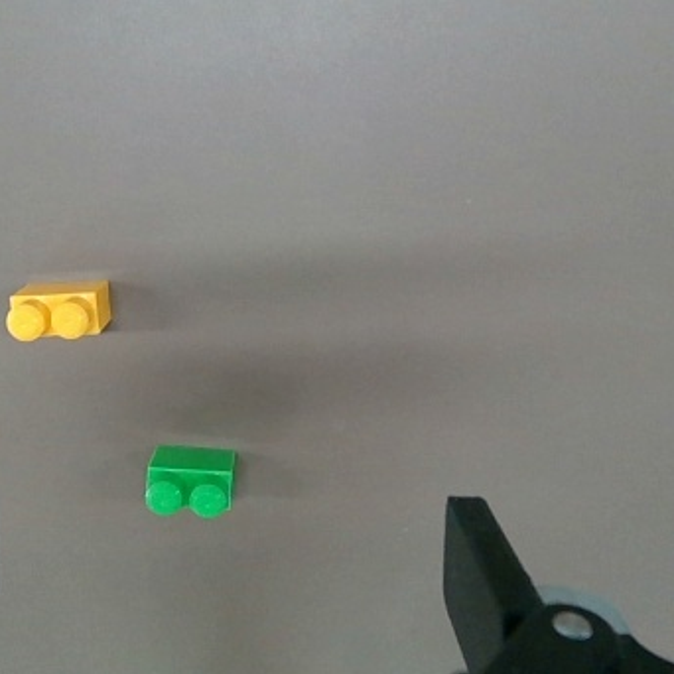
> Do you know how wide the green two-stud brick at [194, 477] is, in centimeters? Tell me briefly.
In reality, the green two-stud brick at [194, 477] is 4.2 centimeters wide.
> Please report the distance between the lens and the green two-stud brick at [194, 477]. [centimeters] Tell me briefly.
The green two-stud brick at [194, 477] appears at a camera distance of 56.3 centimeters.
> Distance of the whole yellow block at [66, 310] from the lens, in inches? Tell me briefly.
The range from the camera to the whole yellow block at [66, 310] is 20.7 inches.
